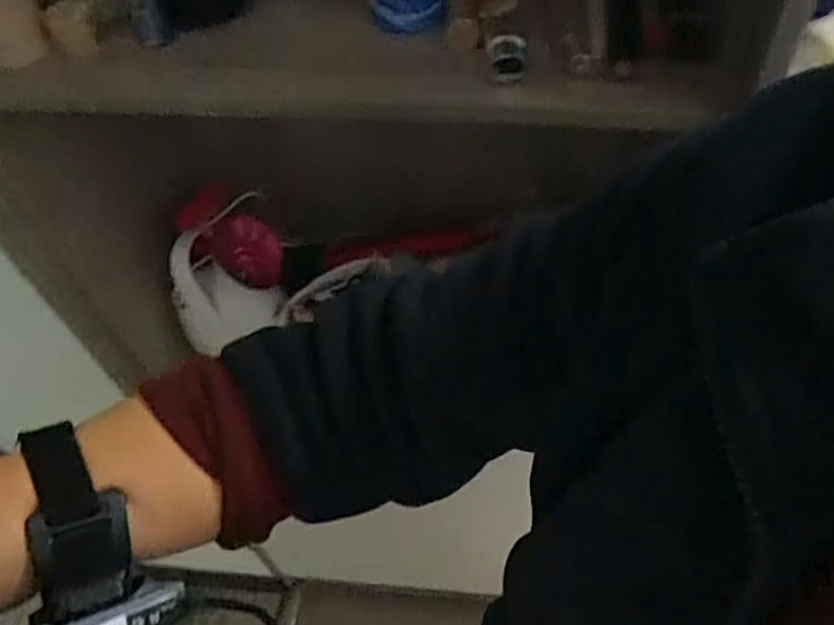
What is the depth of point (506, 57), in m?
0.483
